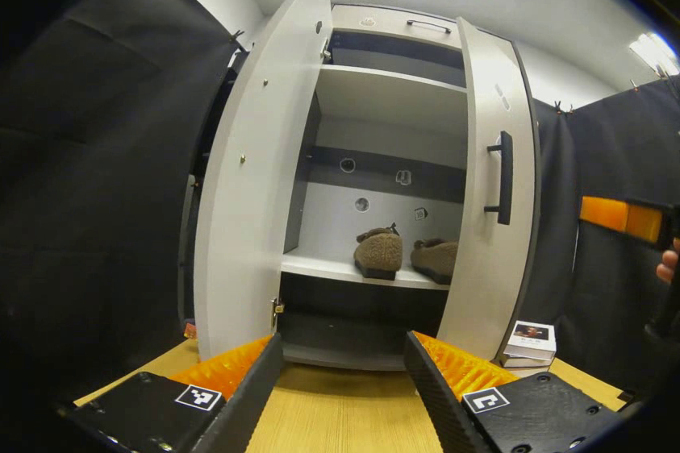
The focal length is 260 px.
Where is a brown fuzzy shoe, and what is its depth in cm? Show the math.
Pixel: (380, 247)
Endpoints: (355, 251), (402, 251)
Apparent size = 402 - 355 = 47 px
Real size: about 7.7 cm
Depth = focal length * real size / apparent size = 260 * 7.7 / 47 = 42.6 cm
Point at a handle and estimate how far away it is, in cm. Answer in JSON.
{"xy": [506, 207], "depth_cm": 30.9}
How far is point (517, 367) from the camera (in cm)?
44.5
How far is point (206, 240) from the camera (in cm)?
17.2
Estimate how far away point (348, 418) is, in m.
0.344
